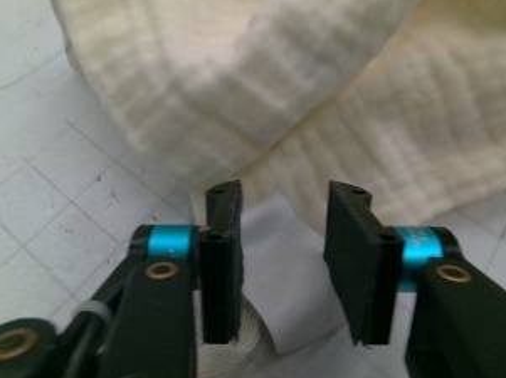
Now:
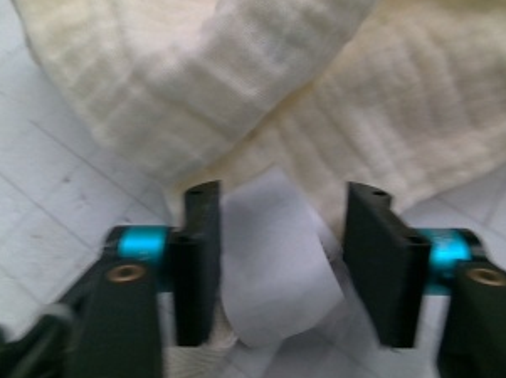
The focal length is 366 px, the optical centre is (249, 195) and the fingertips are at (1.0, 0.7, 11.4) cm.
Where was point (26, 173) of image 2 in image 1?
[61, 171]
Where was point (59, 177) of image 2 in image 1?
[92, 175]
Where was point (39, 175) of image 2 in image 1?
[73, 173]
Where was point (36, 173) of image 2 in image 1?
[70, 172]
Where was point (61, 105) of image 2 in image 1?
[96, 108]
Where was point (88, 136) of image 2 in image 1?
[122, 140]
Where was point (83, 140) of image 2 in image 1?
[115, 142]
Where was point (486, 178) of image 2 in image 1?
[504, 193]
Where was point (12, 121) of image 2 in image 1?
[49, 122]
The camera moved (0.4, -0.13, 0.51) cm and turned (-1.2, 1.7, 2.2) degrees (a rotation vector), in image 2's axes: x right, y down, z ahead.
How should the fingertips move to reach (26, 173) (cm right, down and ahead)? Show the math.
In image 1: (61, 171)
Lens distortion: small
With the camera's turn undone = (61, 171) rotated by (1.2, -1.7, -2.2) degrees = (46, 170)
Disparity in x = 46 - 26 = 20 px
Pixels from centre = 46 - 249 = -203 px
Depth = (focal length * move right - pixels from centre * move ahead) / disparity = (366 * 0.4 - (-203) * 0.51) / 20 = (146.4 - (-103.53)) / 20 = 249.93 / 20 = 12.5 cm
Right of the camera = (x - centre x) * depth / focal length = (26 - 249) * 12.5 / 366 = -7.6 cm
Down from the camera = (y - centre y) * depth / focal length = (173 - 195) * 12.5 / 366 = -0.8 cm
From the fingertips = (right, down, depth) - fingertips = (-7.6, -0.8, 12.5) - (1.0, 0.7, 11.4) = (-8.6, -1.5, 1.1) cm
Would closing now pinch that exact spot? no
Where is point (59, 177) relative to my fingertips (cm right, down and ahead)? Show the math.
In image 1: (92, 175)
Lens distortion: small
With the camera's turn undone = (92, 175) rotated by (1.2, -1.7, -2.2) degrees = (78, 173)
Disparity in x = 78 - 59 = 19 px
Pixels from centre = 78 - 249 = -171 px
Depth = (focal length * move right - pixels from centre * move ahead) / disparity = (366 * 0.4 - (-171) * 0.51) / 19 = (146.4 - (-87.21)) / 19 = 233.61 / 19 = 12.3 cm
Right of the camera = (x - centre x) * depth / focal length = (59 - 249) * 12.3 / 366 = -6.4 cm
Down from the camera = (y - centre y) * depth / focal length = (177 - 195) * 12.3 / 366 = -0.6 cm
From the fingertips = (right, down, depth) - fingertips = (-6.4, -0.6, 12.3) - (1.0, 0.7, 11.4) = (-7.4, -1.3, 0.9) cm
Would closing now pinch that exact spot? no
